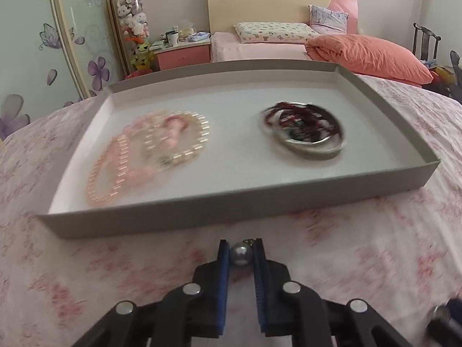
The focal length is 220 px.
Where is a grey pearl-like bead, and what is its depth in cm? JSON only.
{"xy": [240, 252], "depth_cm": 12.1}
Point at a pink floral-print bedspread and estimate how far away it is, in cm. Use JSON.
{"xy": [417, 262], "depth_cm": 11.5}
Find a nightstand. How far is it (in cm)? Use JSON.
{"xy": [185, 54], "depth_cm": 149.5}
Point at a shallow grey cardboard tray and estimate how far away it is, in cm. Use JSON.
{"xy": [237, 206], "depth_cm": 12.4}
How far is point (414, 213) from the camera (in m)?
0.141
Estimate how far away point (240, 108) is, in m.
0.225
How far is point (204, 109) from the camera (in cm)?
22.6
